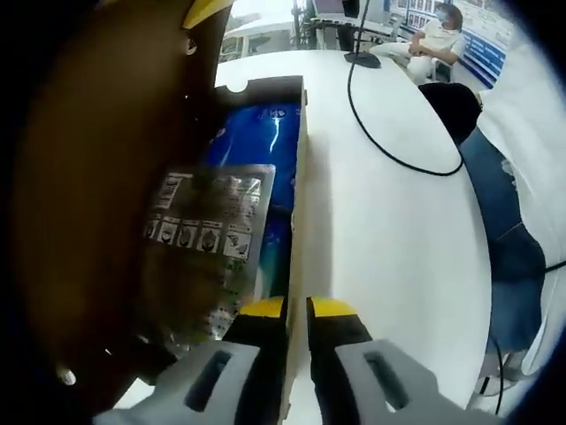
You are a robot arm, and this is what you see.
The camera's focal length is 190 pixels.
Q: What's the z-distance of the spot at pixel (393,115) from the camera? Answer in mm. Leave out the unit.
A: 250
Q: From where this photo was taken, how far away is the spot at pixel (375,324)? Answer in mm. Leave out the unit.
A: 140
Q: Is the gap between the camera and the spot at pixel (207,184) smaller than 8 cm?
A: No
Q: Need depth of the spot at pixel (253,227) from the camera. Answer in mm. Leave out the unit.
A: 125
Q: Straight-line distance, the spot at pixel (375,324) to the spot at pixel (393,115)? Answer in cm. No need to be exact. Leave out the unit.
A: 31
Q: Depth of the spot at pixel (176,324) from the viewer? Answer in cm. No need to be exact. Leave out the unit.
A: 10
